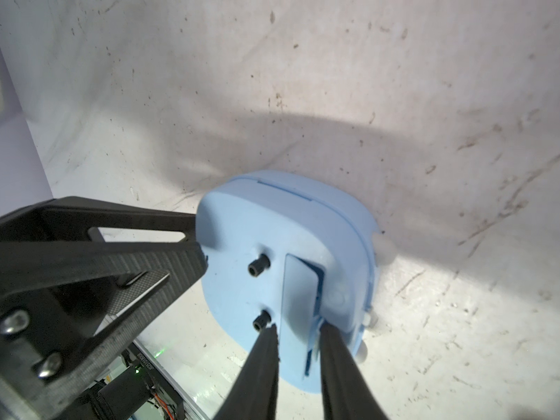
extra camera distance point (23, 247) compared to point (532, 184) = 0.023 metres
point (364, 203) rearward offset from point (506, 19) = 0.044 metres
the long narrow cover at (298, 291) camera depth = 0.093 metres
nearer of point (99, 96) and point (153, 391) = Point (99, 96)
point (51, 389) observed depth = 0.098 metres
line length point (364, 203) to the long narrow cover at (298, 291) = 0.048 metres
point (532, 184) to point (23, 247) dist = 0.179 metres
